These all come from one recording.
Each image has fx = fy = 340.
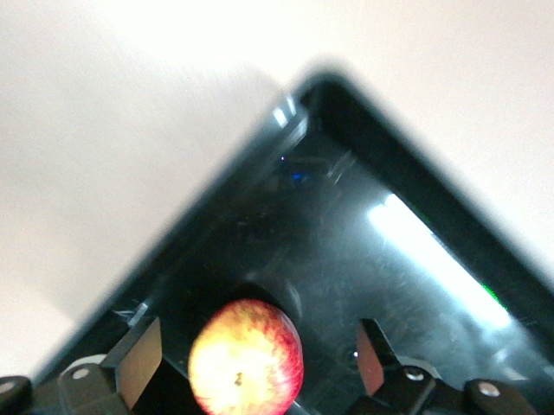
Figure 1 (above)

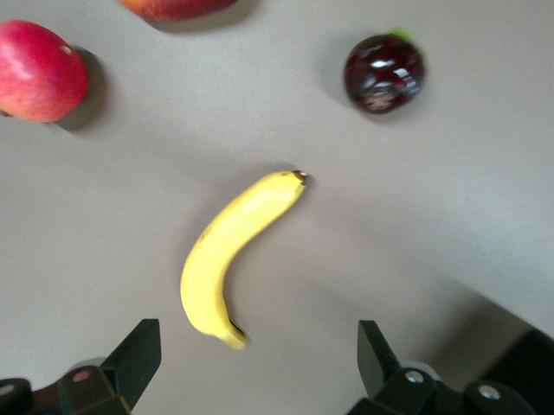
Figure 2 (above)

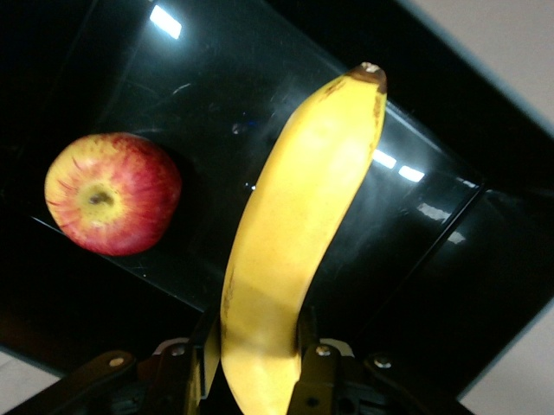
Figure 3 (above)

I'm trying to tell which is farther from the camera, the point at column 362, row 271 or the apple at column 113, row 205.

The point at column 362, row 271.

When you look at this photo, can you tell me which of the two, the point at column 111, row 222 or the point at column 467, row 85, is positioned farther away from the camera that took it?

The point at column 111, row 222.

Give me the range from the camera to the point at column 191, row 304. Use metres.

0.273 metres.

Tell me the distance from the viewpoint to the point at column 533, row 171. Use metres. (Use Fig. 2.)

0.288 metres.

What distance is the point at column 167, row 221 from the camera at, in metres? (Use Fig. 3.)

0.203 metres.

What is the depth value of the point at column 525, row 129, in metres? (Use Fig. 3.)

0.160 metres.

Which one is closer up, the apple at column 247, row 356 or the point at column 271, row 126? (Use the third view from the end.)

The apple at column 247, row 356.

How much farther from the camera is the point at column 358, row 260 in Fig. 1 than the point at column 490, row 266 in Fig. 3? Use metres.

0.033 metres.

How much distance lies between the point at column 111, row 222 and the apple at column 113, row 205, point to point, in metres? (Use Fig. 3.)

0.010 metres.

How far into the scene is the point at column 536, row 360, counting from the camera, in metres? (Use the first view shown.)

0.252 metres.

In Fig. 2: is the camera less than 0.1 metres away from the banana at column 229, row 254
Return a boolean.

False

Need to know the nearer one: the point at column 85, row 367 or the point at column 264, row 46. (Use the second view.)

The point at column 85, row 367.

